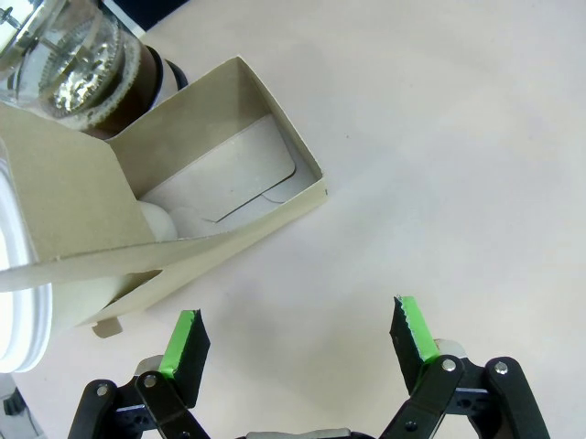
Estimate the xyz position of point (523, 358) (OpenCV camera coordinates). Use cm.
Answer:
(18.8, 11.0, 20.9)

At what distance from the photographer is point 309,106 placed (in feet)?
0.813

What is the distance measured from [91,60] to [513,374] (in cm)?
24.5

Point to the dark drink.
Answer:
[140, 75]

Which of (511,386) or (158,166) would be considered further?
(158,166)

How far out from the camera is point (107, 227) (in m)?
0.126

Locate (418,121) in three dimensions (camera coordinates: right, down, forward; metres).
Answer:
(0.097, -0.079, 0.235)

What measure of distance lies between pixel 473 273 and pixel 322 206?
12.5 cm

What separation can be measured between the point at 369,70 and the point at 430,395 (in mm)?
240

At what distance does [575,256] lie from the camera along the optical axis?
8.17 inches

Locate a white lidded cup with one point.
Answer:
(18, 312)

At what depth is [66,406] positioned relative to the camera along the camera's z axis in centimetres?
26.2

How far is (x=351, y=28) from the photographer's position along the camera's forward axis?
0.248 meters

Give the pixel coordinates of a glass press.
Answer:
[83, 69]

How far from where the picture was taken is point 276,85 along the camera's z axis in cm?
25.3

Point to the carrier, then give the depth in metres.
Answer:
[221, 183], 0.252 metres

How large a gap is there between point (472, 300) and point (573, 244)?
0.365ft

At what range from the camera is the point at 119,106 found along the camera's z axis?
0.612 ft

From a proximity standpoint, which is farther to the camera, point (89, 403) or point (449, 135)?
point (449, 135)

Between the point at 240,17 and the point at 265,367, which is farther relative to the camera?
the point at 240,17

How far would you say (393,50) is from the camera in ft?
0.793
